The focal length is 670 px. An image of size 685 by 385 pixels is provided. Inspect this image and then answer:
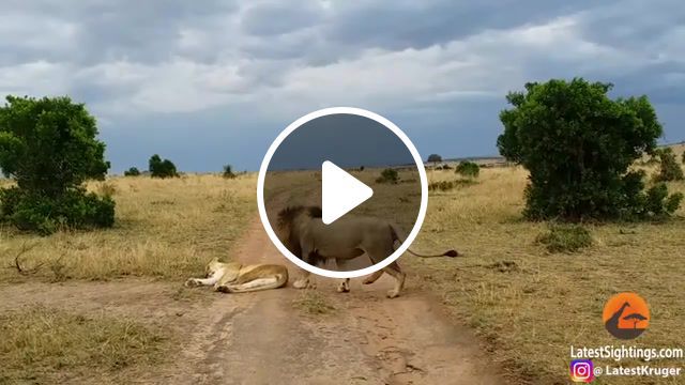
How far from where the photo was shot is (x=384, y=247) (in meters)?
8.66

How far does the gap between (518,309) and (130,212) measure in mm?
14899

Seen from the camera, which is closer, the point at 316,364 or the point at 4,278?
the point at 316,364

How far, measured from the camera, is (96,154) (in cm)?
1694

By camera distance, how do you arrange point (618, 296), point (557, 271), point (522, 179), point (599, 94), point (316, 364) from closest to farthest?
point (316, 364), point (618, 296), point (557, 271), point (599, 94), point (522, 179)

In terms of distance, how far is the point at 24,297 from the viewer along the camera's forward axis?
8.87 m

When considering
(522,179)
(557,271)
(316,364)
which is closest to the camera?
(316,364)

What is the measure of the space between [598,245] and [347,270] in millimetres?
5353

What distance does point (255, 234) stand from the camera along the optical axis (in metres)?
15.5

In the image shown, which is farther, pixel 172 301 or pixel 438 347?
pixel 172 301

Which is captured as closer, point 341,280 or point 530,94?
point 341,280

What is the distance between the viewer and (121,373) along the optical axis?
5941 millimetres

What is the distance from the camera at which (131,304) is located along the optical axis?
8.30 metres

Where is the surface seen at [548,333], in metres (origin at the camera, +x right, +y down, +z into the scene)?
(2.08, 1.42, 6.77)

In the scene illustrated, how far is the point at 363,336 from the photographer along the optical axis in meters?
7.16

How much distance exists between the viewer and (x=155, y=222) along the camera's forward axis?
57.1 ft

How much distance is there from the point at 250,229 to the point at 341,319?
8.97 m

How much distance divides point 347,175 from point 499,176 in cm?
2915

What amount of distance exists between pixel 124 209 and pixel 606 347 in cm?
1756

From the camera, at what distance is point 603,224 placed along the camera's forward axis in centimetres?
1541

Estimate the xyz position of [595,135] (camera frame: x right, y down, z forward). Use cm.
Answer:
(594, -134, 1576)

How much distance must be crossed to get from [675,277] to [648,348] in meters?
3.52

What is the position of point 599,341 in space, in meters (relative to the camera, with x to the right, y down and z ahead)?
(2.46, 1.43, 6.41)
